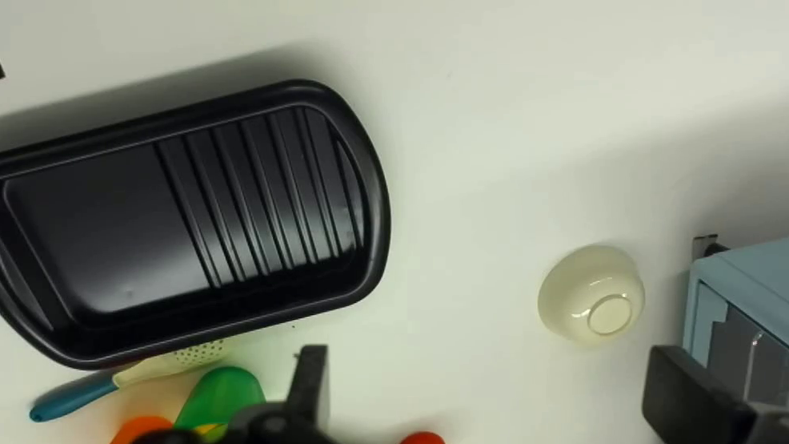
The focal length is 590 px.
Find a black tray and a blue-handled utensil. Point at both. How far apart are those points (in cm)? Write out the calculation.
Black tray: at (177, 224), depth ≈ 39.0 cm
Blue-handled utensil: at (133, 371), depth ≈ 43.1 cm
Difference in the image plane ≈ 11.3 cm
Depth difference = 43.1 − 39.0 = 4.1 cm
Total distance = √(difference in the image plane² + depth difference²) = √(11.3² + 4.1²) = 12.0 cm
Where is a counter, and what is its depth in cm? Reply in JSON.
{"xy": [481, 120], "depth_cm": 38.9}
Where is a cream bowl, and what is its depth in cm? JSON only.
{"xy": [591, 294], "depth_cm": 43.0}
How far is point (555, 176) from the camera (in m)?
0.41
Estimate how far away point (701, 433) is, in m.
0.13
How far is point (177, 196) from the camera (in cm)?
38.1
